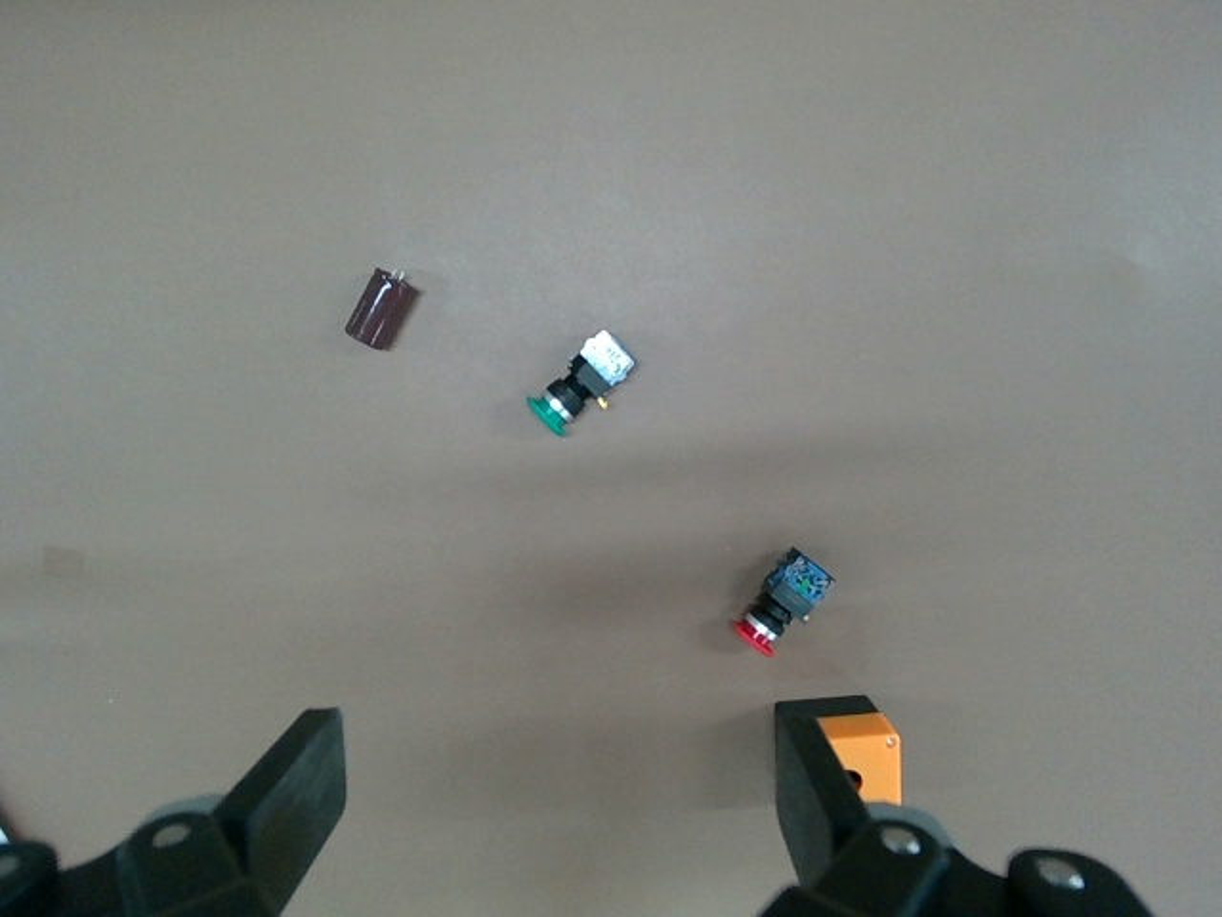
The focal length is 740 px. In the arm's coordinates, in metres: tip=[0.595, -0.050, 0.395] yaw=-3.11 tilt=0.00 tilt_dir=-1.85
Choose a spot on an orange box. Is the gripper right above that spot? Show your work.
Orange box: pixel (869, 744)
Going straight down, the gripper lands at: (596, 480)
Gap right in the picture: about 0.192 m
Gap up in the picture: about -0.184 m
Picture right, in the arm's axes = (cos(yaw), sin(yaw)) = (cos(-3.11), sin(-3.11)) = (-1.000, -0.032)
Picture up, in the arm's axes = (-sin(yaw), cos(yaw)) = (0.032, -1.000)
Move = gap right * picture right + gap up * picture up = 0.192 * (-1.000, -0.032) + (-0.184) * (0.032, -1.000) = (-0.198, 0.178) m
Goal = tip + move = (0.595, -0.050) + (-0.198, 0.178) = (0.397, 0.128) m
Length of the move = sqrt((-0.198)^2 + 0.178^2) = 0.266 m
Lined up (within 0.02 m)? 0.266 >= 0.02, so no
